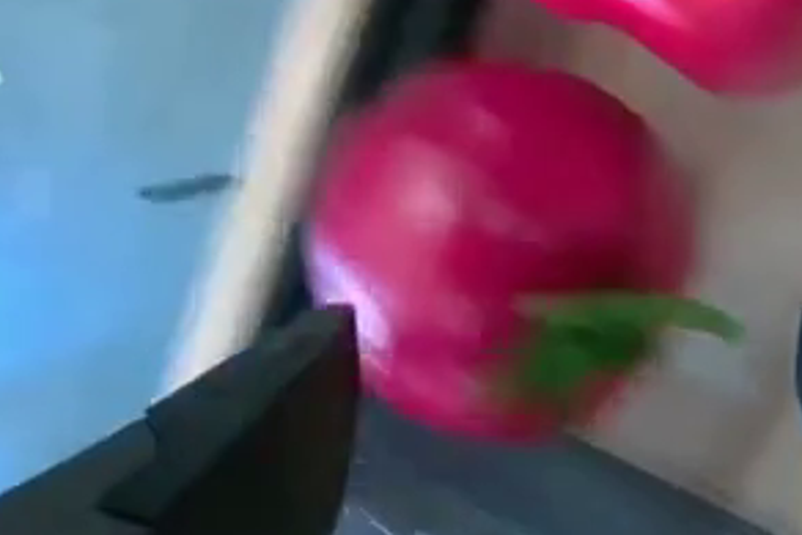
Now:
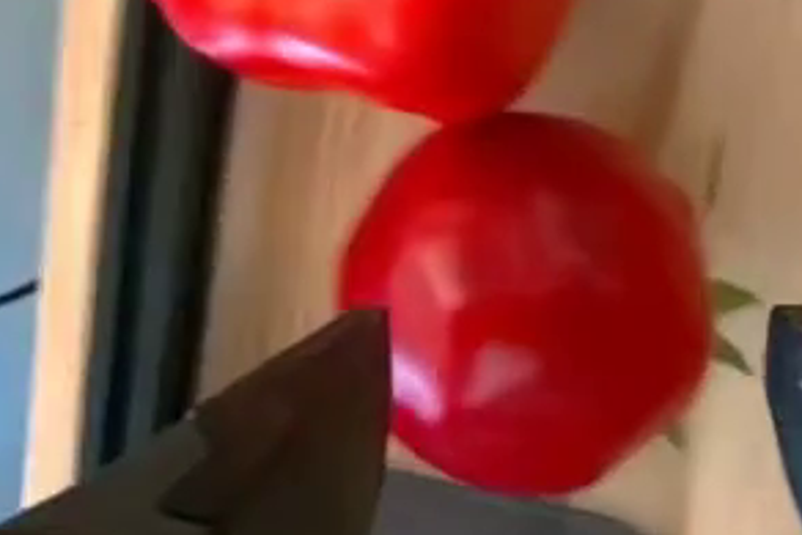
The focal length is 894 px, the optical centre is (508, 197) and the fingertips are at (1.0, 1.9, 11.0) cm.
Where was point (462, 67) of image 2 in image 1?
[777, 29]
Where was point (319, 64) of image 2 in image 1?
out of view
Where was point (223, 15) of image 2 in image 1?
out of view
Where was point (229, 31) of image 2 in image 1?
out of view
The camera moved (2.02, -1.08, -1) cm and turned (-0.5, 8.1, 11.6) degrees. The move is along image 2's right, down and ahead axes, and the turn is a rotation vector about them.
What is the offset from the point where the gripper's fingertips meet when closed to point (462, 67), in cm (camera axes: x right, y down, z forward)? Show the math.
Same point in image 1: (777, 29)
Lens distortion: small
Corrected for the turn = (777, 29) rotated by (0.5, -8.1, -11.6) degrees = (607, -11)
Disparity in x = 607 − 462 = 145 px
Pixels from centre = 607 − 508 = 99 px
Depth = (focal length × move right − pixels from centre × move ahead) / disparity = (894 × 2.02 − 99 × (-1)) / 145 = (1805.88 − (-99)) / 145 = 1904.88 / 145 = 13.1 cm
Right of the camera = (x − centre x) × depth / focal length = (462 − 508) × 13.1 / 894 = -0.7 cm
Down from the camera = (y − centre y) × depth / focal length = (67 − 197) × 13.1 / 894 = -1.9 cm
From the fingertips = (right, down, depth) − fingertips = (-0.7, -1.9, 13.1) − (1.0, 1.9, 11.0) = (-1.7, -3.8, 2.1) cm
Between the fingers? no
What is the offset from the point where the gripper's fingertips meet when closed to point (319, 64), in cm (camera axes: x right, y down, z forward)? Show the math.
Same point in image 1: out of view, so can't triangulate
Estimated depth ≈ 12.6 cm
Right of the camera = (x − centre x) × depth / focal length = (319 − 508) × 12.6 / 894 = -2.7 cm
Down from the camera = (y − centre y) × depth / focal length = (64 − 197) × 12.6 / 894 = -1.9 cm
From the fingertips = (right, down, depth) − fingertips = (-2.7, -1.9, 12.6) − (1.0, 1.9, 11.0) = (-3.7, -3.8, 1.6) cm
Between the fingers? no
